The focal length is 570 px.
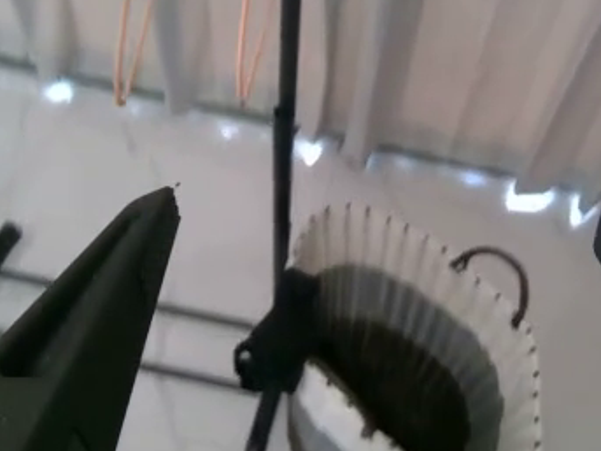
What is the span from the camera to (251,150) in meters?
1.64

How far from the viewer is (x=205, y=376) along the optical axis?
123.5cm

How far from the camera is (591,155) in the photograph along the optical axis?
1.46 m

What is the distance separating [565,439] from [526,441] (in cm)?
52.5

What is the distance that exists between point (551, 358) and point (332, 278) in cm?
62.7

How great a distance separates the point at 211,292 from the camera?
136.7cm

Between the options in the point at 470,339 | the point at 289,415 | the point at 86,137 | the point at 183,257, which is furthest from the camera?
the point at 86,137

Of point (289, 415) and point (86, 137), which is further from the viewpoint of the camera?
point (86, 137)

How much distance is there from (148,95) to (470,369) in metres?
1.22

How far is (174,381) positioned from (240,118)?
0.80 meters

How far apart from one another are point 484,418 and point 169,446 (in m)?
0.62

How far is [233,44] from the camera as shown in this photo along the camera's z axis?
156.5 cm

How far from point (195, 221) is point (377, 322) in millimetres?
577

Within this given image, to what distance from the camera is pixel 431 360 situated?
1.11 meters

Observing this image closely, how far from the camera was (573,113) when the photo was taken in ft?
4.48

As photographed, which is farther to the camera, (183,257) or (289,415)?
(183,257)

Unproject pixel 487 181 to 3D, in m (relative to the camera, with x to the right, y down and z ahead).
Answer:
(0.540, -0.126, 1.601)

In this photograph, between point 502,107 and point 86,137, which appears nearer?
point 502,107

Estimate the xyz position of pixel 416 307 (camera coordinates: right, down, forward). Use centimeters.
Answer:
(21.7, 15.5, 105.6)

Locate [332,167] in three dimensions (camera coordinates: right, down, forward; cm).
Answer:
(9.1, -16.4, 161.7)

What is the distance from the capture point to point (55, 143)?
1619 millimetres

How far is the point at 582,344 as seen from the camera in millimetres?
1335

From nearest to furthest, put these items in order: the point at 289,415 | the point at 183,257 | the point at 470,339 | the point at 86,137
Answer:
1. the point at 470,339
2. the point at 289,415
3. the point at 183,257
4. the point at 86,137
